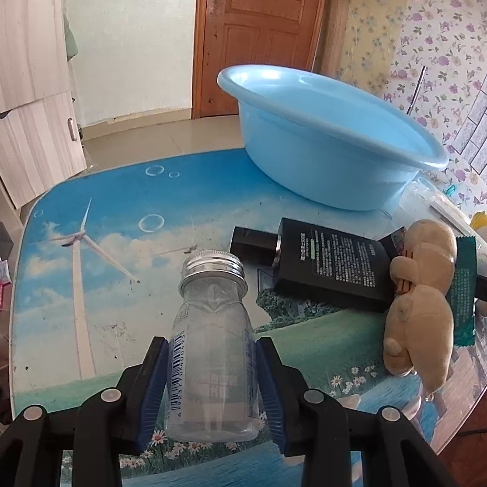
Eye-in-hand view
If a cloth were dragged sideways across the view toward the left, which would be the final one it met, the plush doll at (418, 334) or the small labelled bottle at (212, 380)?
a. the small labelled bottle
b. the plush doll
a

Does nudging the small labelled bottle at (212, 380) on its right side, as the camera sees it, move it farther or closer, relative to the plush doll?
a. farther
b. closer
a

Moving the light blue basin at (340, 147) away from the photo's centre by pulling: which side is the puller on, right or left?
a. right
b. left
a

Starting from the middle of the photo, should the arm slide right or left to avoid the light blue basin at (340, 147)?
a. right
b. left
b

